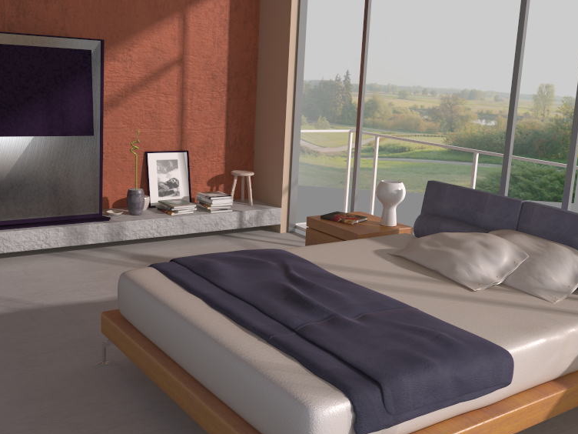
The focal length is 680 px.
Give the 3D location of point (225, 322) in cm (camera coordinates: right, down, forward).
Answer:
(-28, 47, 308)

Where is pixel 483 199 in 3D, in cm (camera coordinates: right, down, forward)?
(131, -12, 454)

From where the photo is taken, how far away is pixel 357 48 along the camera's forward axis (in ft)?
75.8

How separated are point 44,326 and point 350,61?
20.1m

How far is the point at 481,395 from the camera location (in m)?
2.83

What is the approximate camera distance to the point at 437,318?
3.25m

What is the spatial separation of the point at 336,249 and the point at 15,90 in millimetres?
3042

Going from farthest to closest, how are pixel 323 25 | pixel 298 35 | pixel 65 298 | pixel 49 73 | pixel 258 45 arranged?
pixel 323 25 > pixel 258 45 > pixel 298 35 > pixel 49 73 > pixel 65 298

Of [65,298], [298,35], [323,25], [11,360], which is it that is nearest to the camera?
[11,360]

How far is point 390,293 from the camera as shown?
3.59 metres

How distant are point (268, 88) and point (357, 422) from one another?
5185 millimetres

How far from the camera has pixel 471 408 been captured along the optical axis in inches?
113

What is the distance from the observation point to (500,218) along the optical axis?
4424mm

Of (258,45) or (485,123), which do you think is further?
(485,123)

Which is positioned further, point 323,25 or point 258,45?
point 323,25

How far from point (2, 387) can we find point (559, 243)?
3160 millimetres

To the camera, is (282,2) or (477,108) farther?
(477,108)

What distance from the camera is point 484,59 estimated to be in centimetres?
2282

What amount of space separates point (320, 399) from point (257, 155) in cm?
523

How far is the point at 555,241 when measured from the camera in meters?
4.09

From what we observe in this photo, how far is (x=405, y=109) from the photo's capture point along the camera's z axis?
2340cm

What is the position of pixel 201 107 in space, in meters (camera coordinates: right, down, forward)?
(-0.89, -1.13, 7.03)

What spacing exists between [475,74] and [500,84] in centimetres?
93
